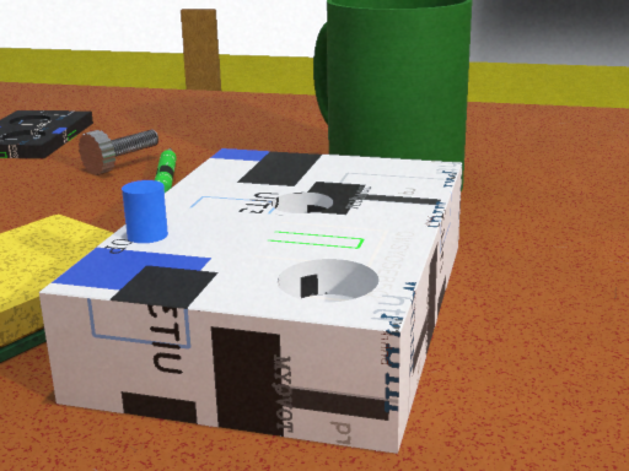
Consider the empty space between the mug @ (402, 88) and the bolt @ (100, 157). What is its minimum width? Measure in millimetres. 114mm
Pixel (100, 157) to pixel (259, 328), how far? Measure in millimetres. 315mm
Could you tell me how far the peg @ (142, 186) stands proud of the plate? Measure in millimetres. 21mm
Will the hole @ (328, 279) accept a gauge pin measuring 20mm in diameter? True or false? true
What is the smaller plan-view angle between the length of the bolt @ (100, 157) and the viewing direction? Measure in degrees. 43°
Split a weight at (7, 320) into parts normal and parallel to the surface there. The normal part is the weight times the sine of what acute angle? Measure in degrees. 0°
